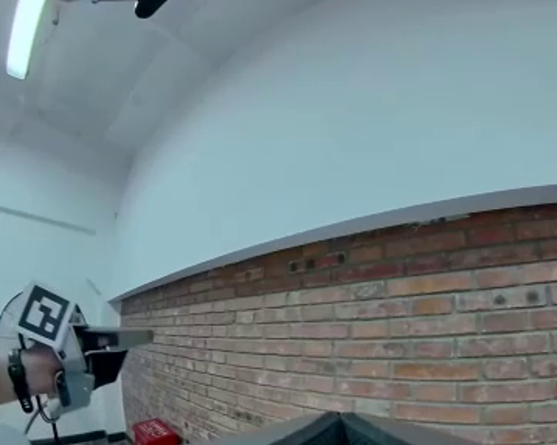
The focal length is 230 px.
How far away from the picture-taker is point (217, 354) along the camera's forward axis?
95.7 centimetres

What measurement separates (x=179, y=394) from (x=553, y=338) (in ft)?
5.370

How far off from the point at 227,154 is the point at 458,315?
43.90 inches

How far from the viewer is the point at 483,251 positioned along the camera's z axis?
438mm

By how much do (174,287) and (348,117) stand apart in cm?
129.3

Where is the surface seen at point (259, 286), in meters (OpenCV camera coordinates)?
(-0.078, 0.242, 0.908)

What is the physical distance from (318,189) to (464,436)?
77.9cm

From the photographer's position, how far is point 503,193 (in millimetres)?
366

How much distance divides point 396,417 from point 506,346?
0.346 metres

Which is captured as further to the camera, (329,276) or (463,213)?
(329,276)

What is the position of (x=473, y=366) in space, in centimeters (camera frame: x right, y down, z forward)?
(44.6, 31.9, 34.6)

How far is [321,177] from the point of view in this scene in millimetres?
700

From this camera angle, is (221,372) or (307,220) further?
(221,372)

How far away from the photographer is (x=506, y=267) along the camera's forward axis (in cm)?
38.6

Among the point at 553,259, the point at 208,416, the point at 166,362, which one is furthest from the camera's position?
the point at 166,362

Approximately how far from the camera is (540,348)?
25.7cm

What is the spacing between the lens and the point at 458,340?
1.306 ft

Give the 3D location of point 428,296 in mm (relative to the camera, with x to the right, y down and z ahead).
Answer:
(378, 177, 491)

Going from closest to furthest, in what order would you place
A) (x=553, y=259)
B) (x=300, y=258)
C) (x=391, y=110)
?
(x=553, y=259)
(x=391, y=110)
(x=300, y=258)

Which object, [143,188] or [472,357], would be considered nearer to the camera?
[472,357]

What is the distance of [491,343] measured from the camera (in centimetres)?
34.3

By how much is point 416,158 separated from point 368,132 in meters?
0.180

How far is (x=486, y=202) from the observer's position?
0.406m
